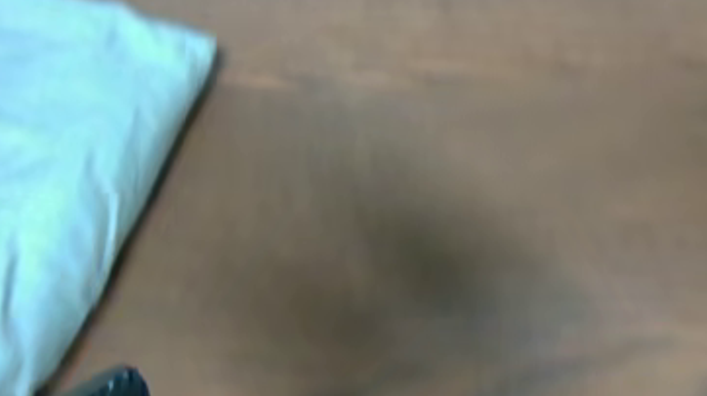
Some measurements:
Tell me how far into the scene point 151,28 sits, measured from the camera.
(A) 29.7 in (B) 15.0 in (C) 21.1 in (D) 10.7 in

B

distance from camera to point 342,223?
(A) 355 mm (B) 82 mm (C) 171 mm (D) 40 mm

A

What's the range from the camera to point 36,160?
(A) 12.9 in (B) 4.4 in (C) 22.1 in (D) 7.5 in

A

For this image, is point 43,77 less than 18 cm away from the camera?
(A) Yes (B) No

B

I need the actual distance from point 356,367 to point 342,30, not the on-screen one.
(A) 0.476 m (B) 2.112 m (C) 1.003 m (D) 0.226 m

D

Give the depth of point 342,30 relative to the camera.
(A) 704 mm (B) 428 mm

B

